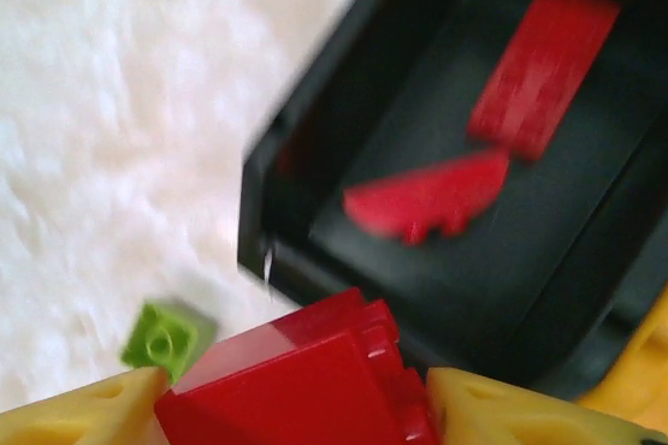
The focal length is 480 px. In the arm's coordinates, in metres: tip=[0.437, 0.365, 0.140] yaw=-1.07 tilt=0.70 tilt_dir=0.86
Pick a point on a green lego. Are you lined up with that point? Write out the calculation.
Green lego: at (171, 334)
Where the gripper would land if lowered straight down: (297, 391)
Error right in the picture ≈ -0.090 m
Error up in the picture ≈ 0.005 m
Picture right, in the arm's axes = (cos(yaw), sin(yaw)) = (cos(-1.07), sin(-1.07)) = (0.480, -0.877)
Picture up, in the arm's axes = (-sin(yaw), cos(yaw)) = (0.877, 0.480)
Move = error right × picture right + error up × picture up = -0.090 × (0.480, -0.877) + 0.005 × (0.877, 0.480) = (-0.039, 0.081) m
New position = tip + move = (0.437, 0.365) + (-0.039, 0.081) = (0.398, 0.446) m
Length of the move = √((-0.039)² + 0.081²) = 0.090 m
Lined up (within 0.02 m)? 0.090 ≥ 0.02, so no
